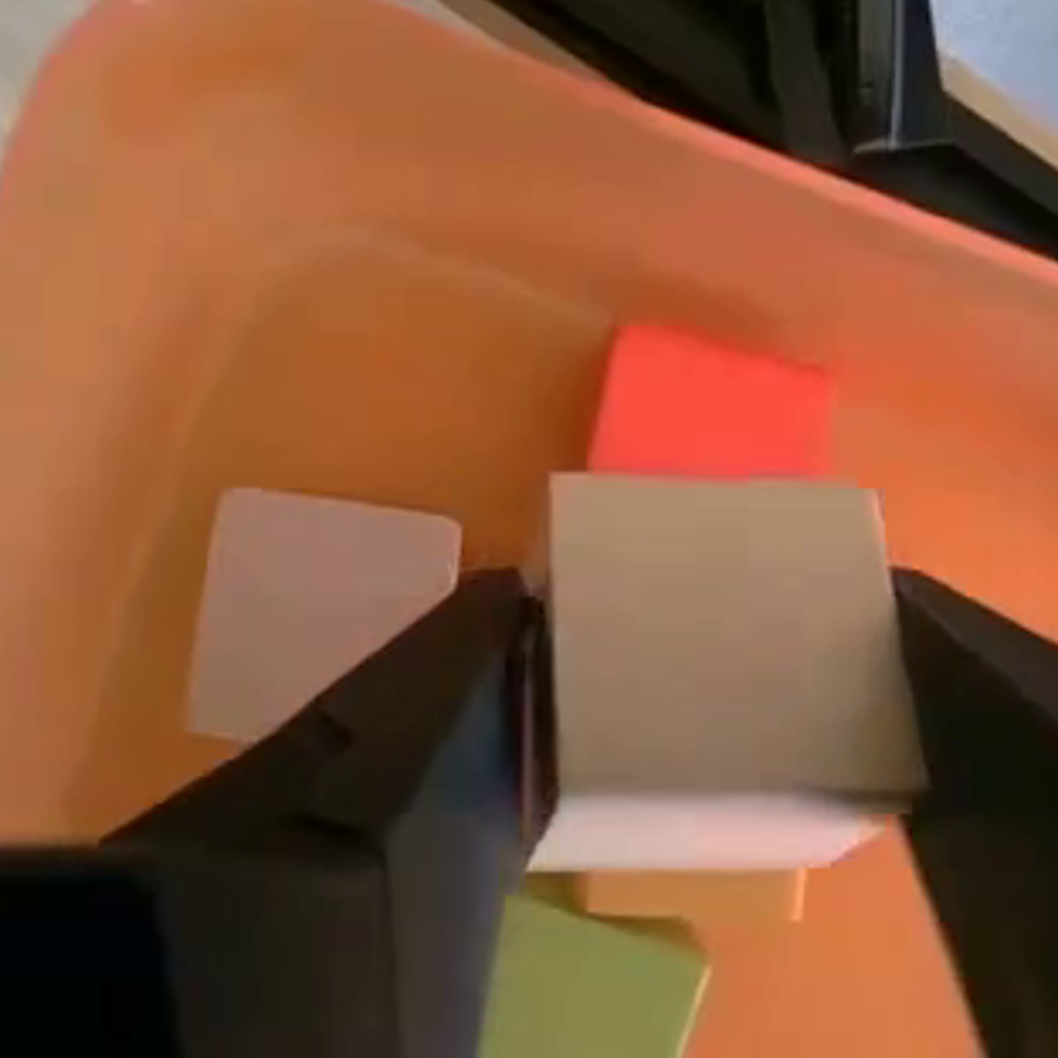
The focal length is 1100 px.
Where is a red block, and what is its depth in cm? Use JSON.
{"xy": [696, 401], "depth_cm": 14.6}
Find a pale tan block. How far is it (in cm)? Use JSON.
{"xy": [317, 601], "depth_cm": 15.1}
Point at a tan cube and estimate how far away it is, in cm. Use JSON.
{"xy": [713, 652], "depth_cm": 9.0}
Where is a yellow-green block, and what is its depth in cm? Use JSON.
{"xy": [595, 1002], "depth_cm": 14.4}
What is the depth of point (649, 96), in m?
0.180
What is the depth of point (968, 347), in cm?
14.1
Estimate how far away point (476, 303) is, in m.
0.176
